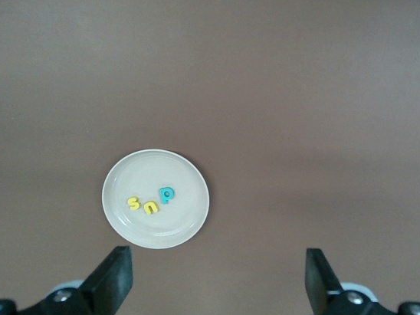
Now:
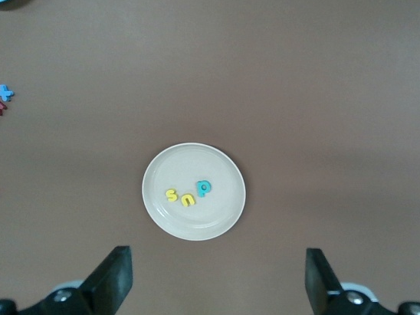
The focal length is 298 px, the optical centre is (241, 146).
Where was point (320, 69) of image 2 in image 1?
[279, 74]
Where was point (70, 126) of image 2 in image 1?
[22, 134]
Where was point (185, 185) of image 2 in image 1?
[147, 192]
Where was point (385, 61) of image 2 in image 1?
[339, 67]
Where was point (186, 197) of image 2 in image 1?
[149, 204]
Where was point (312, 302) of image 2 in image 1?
on the gripper
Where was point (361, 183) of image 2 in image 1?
[322, 185]
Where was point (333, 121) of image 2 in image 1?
[293, 125]
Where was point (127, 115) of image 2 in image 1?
[85, 122]
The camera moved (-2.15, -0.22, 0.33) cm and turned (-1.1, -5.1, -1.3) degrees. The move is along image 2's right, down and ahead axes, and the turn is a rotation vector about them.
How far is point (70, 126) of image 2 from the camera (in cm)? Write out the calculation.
Match in image 1: (22, 134)
Lens distortion: small
Corrected for the turn = (22, 134) rotated by (1.1, 5.1, 1.3) degrees = (61, 125)
Shift in x = 61 - 70 = -9 px, too small to triangulate
Depth by eye ~ 56.9 cm
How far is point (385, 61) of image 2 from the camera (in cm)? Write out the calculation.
Match in image 1: (339, 67)
Lens distortion: small
Corrected for the turn = (339, 67) rotated by (1.1, 5.1, 1.3) degrees = (372, 61)
Shift in x = 372 - 385 = -13 px
Pixels from centre = 372 - 241 = 131 px
Depth = (focal length * move right - pixels from centre * move ahead) / shift = (298 * (-2.15) - 131 * 0.33) / (-13) = (-640.7 - 43.23) / (-13) = -683.93 / (-13) = 52.6 cm
